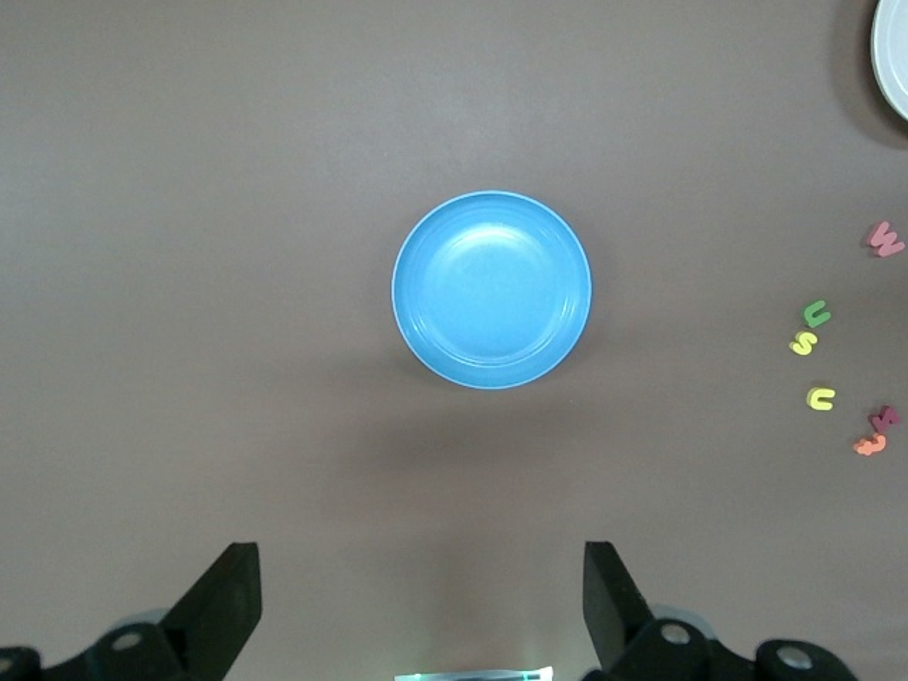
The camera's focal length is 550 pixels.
Estimate how much forward motion is left before the fingertips come level with the blue plate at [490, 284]. A rough figure will do.

408 millimeters.

Teleop check: in the wrist view, should I jog up or down to line up with the blue plate, and how far? A rough figure will do.

A correction of 90 millimeters up.

left or right of the jaws: the blue plate

right

